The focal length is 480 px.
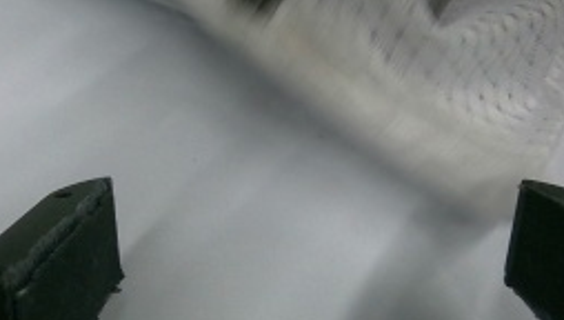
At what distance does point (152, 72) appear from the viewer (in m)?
0.139

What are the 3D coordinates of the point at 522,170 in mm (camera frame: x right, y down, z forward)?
(70, 3, 142)

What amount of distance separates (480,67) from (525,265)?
86 mm

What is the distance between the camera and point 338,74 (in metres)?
0.141

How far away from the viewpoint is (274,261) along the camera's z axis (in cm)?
11.5

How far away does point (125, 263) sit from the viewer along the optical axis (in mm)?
108

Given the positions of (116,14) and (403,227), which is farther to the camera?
(116,14)

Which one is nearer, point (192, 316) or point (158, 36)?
point (192, 316)

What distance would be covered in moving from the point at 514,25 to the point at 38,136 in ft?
0.509

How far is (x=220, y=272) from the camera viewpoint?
0.364ft

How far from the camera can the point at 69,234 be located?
0.070m

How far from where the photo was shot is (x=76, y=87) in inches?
5.18

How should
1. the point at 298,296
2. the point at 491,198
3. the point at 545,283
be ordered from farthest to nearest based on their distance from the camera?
the point at 491,198 → the point at 298,296 → the point at 545,283

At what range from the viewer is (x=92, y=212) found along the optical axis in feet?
0.252

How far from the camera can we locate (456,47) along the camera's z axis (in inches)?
6.14

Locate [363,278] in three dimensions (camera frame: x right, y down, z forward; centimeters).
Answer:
(2.0, 2.9, 11.6)

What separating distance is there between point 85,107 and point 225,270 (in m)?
0.059

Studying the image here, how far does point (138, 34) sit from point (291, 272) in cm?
8.6

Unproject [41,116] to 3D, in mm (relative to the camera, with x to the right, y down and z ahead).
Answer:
(-63, -11, 125)

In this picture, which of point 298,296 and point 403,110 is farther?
point 403,110

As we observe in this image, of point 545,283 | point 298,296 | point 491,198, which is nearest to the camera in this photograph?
point 545,283
